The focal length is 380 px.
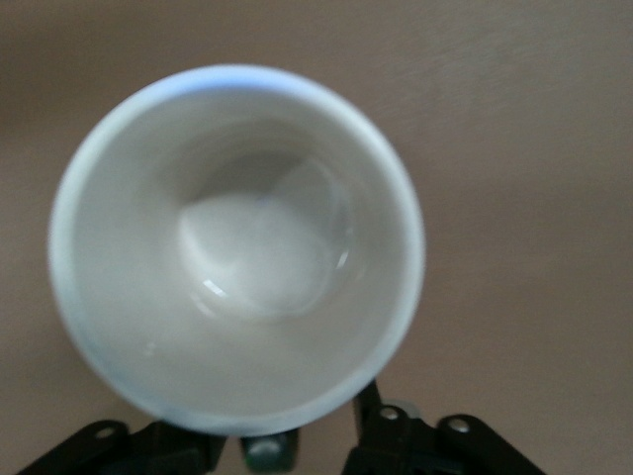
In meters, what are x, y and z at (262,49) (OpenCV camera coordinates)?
(-0.026, -0.088, 0.178)

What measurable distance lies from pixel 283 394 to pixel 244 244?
0.072m

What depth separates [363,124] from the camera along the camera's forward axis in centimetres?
17.0

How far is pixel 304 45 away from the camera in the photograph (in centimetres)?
17.8

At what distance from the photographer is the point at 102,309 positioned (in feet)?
0.381

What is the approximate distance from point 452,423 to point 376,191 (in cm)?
9.4

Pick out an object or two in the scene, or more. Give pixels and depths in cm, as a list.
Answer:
- mug (238, 248): 17.0 cm

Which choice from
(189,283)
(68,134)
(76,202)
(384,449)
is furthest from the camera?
(68,134)

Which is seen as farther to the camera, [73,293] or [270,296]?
[270,296]

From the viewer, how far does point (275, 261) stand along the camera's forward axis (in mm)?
173

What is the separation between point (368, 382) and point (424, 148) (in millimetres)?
110

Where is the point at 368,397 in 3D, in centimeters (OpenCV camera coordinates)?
(1.7, 5.3, 12.7)

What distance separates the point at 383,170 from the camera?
16.6 centimetres

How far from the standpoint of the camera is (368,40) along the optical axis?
17.8cm

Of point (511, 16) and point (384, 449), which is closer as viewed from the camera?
point (384, 449)

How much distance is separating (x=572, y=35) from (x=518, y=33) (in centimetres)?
2.5

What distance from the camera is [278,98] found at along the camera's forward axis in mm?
152

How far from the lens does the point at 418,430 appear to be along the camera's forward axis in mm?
113
